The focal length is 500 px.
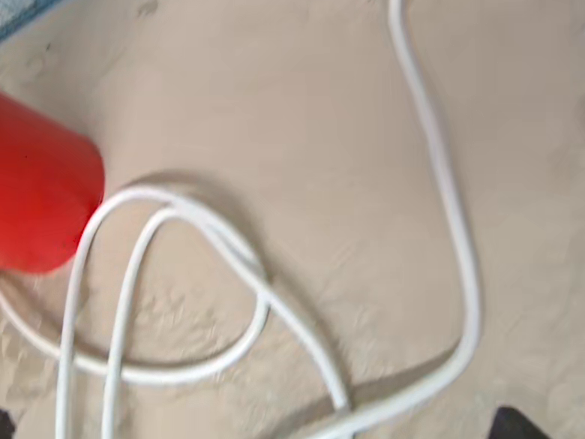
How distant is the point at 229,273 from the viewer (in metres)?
0.31

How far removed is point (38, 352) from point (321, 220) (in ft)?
0.72

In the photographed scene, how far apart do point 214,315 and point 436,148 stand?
0.501 feet

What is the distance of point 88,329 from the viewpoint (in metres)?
0.34

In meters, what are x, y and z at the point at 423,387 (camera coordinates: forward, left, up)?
(0.242, -0.057, -0.068)

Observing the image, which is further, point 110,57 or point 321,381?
point 110,57

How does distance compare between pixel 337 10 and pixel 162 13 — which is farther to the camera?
pixel 162 13

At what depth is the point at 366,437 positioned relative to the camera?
255 mm

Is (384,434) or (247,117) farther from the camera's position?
(247,117)

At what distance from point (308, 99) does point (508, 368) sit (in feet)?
0.56

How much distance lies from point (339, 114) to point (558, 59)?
0.377 ft

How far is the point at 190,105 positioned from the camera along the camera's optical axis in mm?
350

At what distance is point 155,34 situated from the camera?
38.3cm

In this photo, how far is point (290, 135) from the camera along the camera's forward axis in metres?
0.31

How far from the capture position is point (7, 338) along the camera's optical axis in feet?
1.20

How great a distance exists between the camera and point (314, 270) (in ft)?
0.93

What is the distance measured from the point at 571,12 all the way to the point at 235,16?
21.0 cm

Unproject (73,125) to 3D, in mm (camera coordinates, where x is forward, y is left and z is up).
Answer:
(395, 180, 72)

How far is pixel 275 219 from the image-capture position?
30.1cm

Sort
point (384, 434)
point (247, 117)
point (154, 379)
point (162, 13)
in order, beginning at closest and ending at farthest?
1. point (384, 434)
2. point (154, 379)
3. point (247, 117)
4. point (162, 13)

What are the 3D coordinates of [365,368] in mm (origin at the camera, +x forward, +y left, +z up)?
(263, -34, -67)

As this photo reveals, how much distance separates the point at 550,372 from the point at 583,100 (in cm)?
11.9

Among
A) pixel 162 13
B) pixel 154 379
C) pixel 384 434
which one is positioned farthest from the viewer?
pixel 162 13
